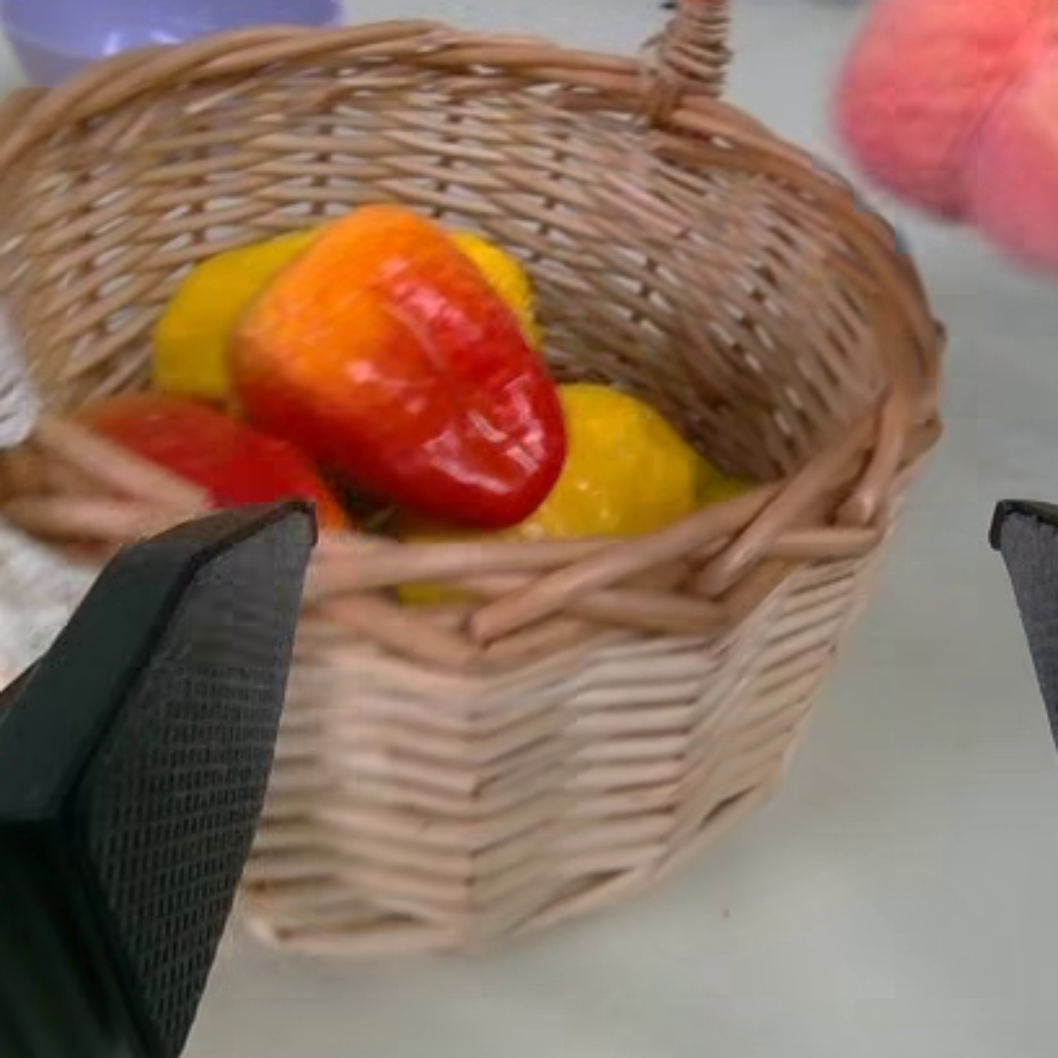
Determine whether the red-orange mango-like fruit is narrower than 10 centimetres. Yes.
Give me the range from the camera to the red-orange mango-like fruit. About 19.5 centimetres.
